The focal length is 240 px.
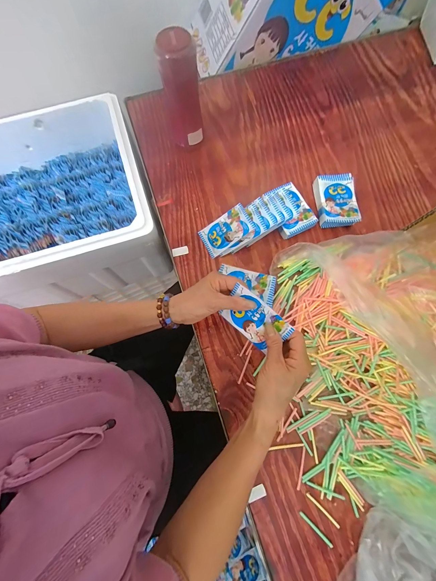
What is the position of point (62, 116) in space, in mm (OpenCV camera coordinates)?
(-383, -429, 610)

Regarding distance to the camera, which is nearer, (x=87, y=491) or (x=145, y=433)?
(x=87, y=491)

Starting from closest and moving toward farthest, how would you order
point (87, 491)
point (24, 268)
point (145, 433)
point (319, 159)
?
point (87, 491) < point (145, 433) < point (24, 268) < point (319, 159)

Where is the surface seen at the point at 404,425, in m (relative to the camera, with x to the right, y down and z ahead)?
(0.296, 0.216, 0.372)

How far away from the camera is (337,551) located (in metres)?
0.344

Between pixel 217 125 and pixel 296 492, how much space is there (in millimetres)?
741

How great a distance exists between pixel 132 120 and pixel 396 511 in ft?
2.995

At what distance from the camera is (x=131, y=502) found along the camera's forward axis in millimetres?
216

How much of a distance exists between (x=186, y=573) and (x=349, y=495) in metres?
0.263

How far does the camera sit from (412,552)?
0.299 m

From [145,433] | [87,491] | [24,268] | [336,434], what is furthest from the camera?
[24,268]

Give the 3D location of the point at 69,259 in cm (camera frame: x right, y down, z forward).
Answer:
(-29.8, -6.0, 48.7)

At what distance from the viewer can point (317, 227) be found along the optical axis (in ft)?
1.642

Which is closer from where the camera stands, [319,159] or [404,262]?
[404,262]

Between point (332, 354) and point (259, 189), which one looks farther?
point (259, 189)

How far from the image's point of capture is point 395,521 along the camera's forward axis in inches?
12.14

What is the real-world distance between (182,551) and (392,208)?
0.676 metres

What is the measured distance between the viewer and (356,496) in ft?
1.185

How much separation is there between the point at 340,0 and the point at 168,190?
1.928 feet

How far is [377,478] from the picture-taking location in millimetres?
350

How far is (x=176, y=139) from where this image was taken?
0.529 meters

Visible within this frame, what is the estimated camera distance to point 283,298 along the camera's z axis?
45.1 centimetres

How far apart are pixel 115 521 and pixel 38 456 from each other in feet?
0.271
